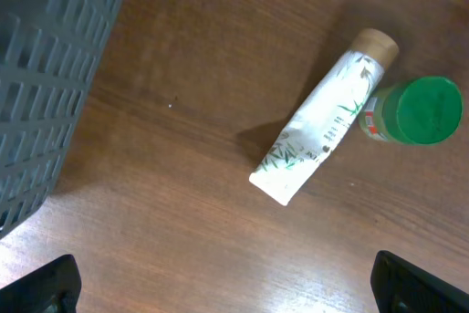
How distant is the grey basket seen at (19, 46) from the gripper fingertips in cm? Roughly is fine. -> Roughly 18 cm.
